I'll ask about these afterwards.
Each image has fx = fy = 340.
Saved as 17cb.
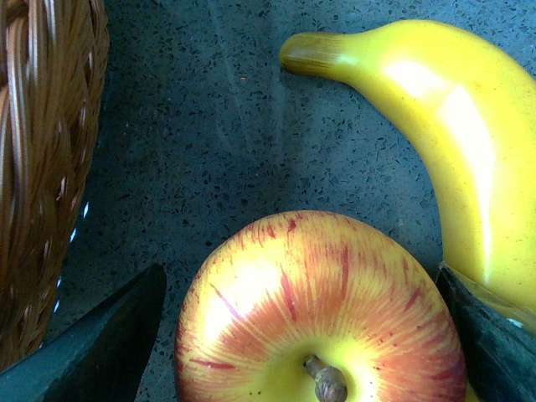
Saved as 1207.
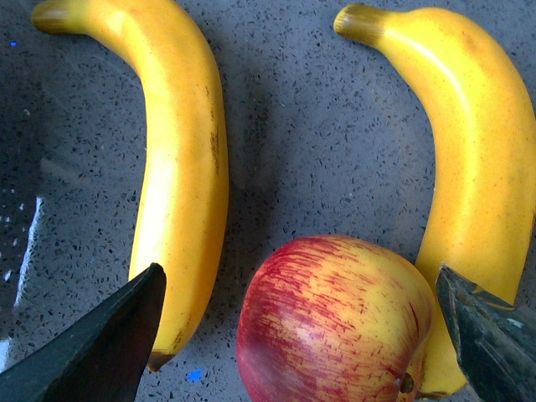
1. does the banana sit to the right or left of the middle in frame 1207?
Left.
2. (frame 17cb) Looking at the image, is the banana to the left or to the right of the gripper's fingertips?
Right.
